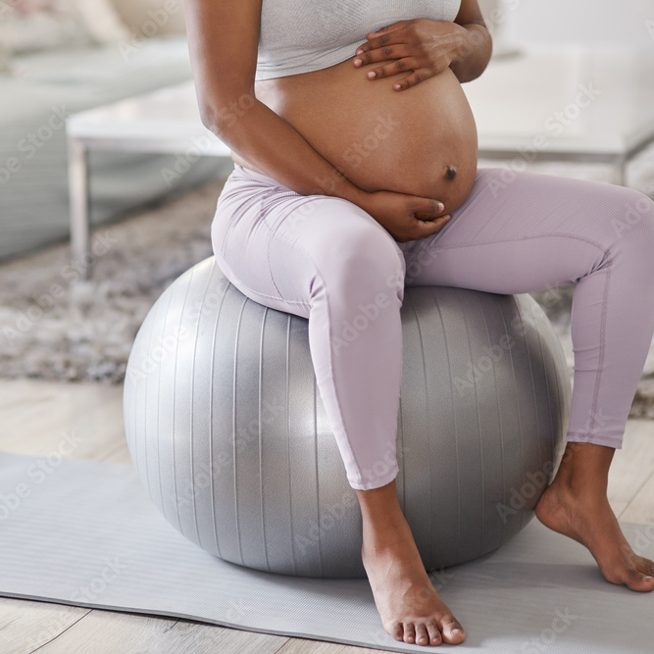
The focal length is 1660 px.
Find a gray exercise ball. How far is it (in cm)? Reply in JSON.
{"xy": [285, 449], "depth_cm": 218.2}
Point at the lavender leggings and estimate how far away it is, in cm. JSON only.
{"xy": [463, 255], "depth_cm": 226.6}
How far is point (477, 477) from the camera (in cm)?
220.6
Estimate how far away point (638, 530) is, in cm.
243.5
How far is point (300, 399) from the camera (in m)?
2.183
